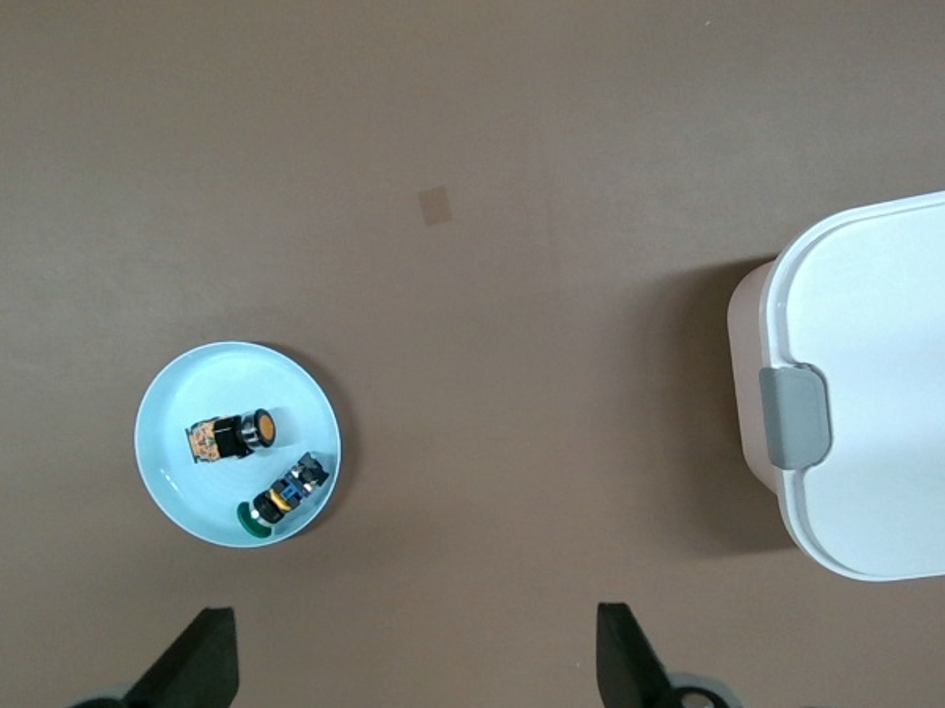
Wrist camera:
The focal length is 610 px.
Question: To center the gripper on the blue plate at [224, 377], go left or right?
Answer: left

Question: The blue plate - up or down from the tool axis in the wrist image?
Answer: up

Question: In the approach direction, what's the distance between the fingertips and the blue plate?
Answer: approximately 15.2in

